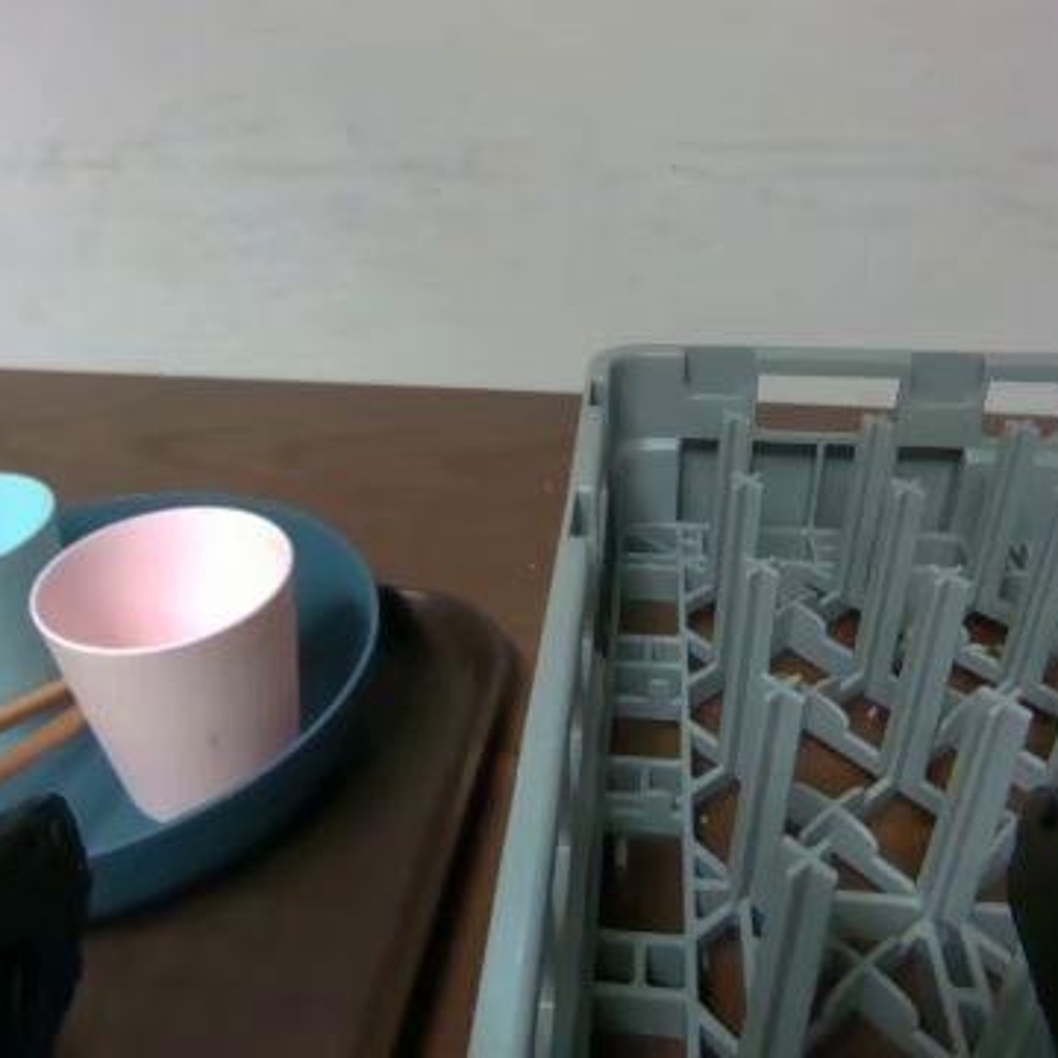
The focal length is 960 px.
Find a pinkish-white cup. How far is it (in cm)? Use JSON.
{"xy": [166, 592], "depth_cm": 31.2}
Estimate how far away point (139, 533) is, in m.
0.30
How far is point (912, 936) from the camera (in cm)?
25.4
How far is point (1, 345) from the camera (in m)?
0.65
